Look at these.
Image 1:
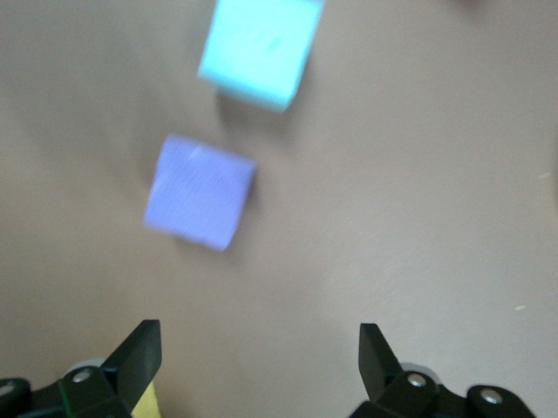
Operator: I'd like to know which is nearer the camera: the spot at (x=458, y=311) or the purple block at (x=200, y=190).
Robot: the purple block at (x=200, y=190)
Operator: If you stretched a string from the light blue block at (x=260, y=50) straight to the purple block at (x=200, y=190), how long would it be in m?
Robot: 0.094 meters
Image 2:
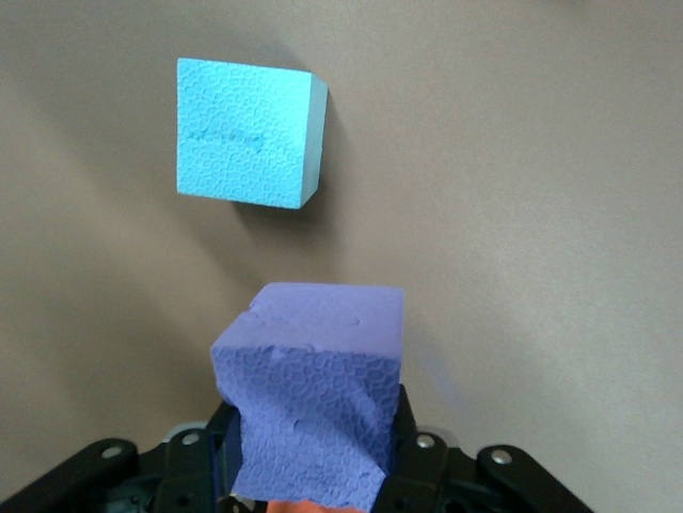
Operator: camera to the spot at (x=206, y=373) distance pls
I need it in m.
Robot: 0.294 meters
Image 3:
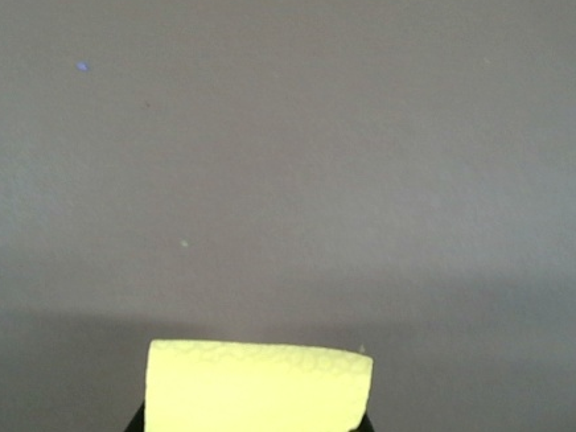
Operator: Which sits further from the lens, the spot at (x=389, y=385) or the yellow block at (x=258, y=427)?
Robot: the spot at (x=389, y=385)
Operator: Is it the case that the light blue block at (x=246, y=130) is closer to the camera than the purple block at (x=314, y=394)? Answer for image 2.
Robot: no
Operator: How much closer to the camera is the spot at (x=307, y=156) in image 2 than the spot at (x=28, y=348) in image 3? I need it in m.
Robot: 0.079 meters
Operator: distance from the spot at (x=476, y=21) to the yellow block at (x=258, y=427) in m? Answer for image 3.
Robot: 0.289 meters
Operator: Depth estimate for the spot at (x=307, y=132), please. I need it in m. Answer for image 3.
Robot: 0.303 meters
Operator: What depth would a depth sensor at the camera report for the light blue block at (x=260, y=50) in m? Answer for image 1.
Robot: 0.205 meters
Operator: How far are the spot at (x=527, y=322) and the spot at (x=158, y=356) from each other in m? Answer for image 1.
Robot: 0.325 meters
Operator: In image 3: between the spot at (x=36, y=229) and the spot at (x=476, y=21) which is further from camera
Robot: the spot at (x=476, y=21)
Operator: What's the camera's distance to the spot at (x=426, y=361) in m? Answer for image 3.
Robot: 0.305 meters
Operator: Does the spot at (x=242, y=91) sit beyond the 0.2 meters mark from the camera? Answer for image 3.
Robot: yes
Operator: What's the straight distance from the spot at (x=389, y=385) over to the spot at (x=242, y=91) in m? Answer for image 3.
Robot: 0.193 meters
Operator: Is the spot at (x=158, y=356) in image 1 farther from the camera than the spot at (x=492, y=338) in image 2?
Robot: no
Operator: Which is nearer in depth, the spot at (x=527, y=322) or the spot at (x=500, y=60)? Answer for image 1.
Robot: the spot at (x=500, y=60)
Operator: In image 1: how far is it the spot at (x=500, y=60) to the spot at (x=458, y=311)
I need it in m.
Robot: 0.216 meters
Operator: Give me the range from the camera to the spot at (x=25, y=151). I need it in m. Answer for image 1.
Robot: 0.268 meters
